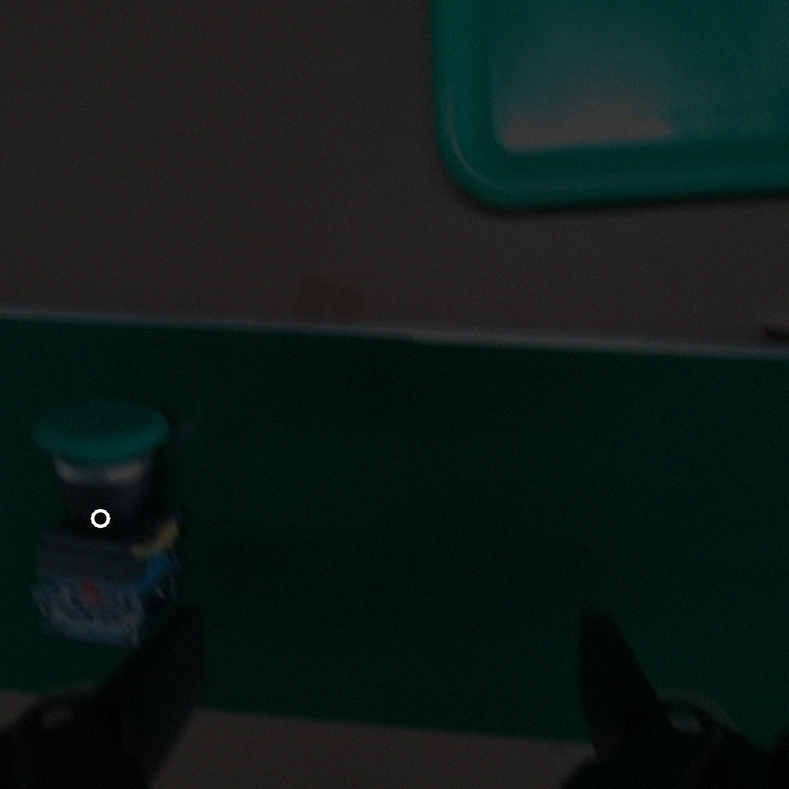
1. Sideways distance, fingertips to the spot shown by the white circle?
Maybe 99 mm to the left.
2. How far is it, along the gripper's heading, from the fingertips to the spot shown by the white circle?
45 mm.
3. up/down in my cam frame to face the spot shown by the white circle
The gripper should go up.
